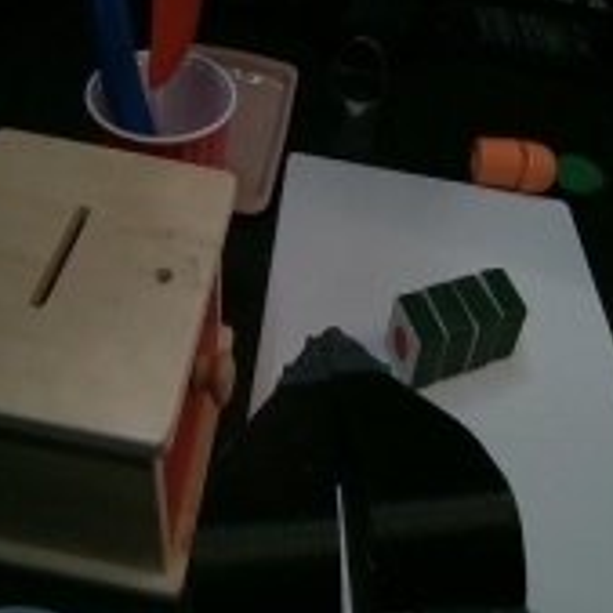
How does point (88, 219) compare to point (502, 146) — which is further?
point (502, 146)

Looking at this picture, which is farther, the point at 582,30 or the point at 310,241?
the point at 582,30

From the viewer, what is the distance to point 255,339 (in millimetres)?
392

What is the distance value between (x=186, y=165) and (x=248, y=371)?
4.42 inches

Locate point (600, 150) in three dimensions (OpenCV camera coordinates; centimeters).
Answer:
(31.6, -12.6, 59.0)

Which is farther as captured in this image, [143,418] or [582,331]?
[582,331]

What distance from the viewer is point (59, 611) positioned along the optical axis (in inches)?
11.16

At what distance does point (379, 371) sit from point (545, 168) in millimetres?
472

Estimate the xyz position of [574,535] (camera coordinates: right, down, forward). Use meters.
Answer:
(0.161, 0.103, 0.335)

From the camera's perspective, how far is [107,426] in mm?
223

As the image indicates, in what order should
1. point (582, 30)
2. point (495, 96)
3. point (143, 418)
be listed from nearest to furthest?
1. point (143, 418)
2. point (495, 96)
3. point (582, 30)

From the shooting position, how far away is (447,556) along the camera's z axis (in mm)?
71

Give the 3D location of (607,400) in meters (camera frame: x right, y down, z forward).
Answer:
(0.215, 0.050, 0.396)

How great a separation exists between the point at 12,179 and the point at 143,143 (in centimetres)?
7.1

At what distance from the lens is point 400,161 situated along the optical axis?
0.536 meters

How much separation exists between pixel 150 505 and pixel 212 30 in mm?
496

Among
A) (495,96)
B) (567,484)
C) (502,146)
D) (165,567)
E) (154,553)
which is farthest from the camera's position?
(495,96)

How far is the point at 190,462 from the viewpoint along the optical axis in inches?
12.36

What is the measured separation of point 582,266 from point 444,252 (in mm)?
123

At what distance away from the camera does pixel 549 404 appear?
0.388 m

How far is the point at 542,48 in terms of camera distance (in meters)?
0.676

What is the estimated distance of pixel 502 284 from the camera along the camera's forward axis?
39.6cm

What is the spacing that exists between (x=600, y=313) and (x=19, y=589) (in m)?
0.427
